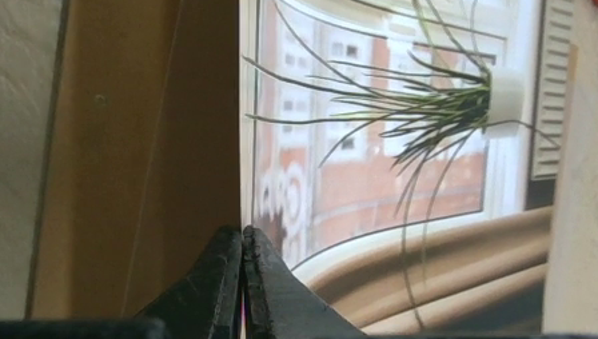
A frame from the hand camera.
Operator: What is the distance between the camera and the spot at pixel (x=590, y=318)? Tell me briefly.
Robot: 56.9 cm, roughly.
Operator: What is the distance between the camera and the spot at pixel (x=383, y=135)? Tell me briefly.
Robot: 30.1 cm, roughly.
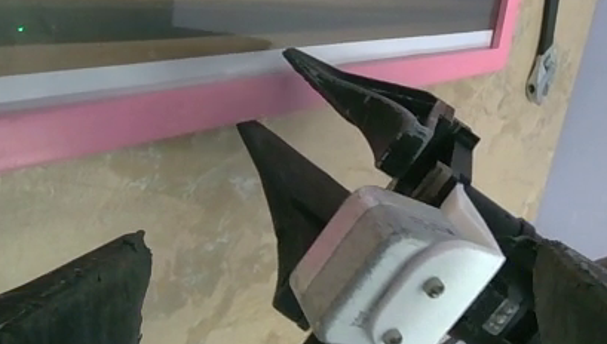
Operator: What is the distance between the camera and the spot at pixel (x=294, y=129)? Tell me briefly.
Robot: 37.2 cm, roughly.
Operator: What is the distance between the camera and the spot at pixel (x=536, y=55)? Tell me briefly.
Robot: 61.6 cm, roughly.
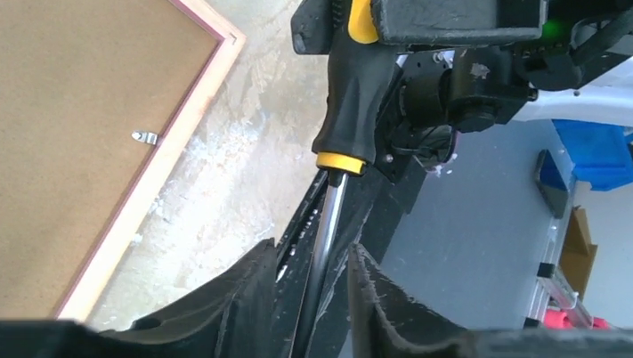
Operator: What is the distance between the camera and the spot at pixel (x=351, y=140)? Tell me briefly.
Robot: 12.3 cm, roughly.
Operator: What is the distance between the camera and the spot at pixel (x=432, y=56)? Tell me briefly.
Robot: 47.0 cm, roughly.
